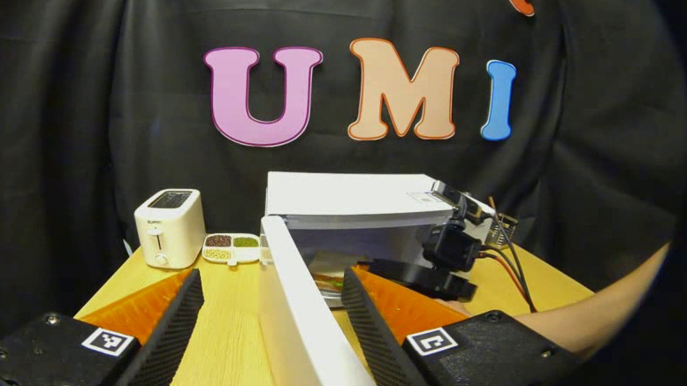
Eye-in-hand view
**Question:** For this image, determine the depth of the small white divided dish at (231, 247). Give it in cm. Answer in JSON.
**Answer:** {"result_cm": 63.2}

**Question:** For this image, determine the depth of pixel (210, 301). Give it in cm. Answer in JSON.
**Answer:** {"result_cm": 45.9}

**Question:** For this image, determine the depth of pixel (52, 121). Give it in cm. Answer in JSON.
**Answer:** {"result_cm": 35.4}

**Question:** For this image, determine the depth of pixel (294, 16). Give it in cm. Answer in JSON.
**Answer:** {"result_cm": 61.1}

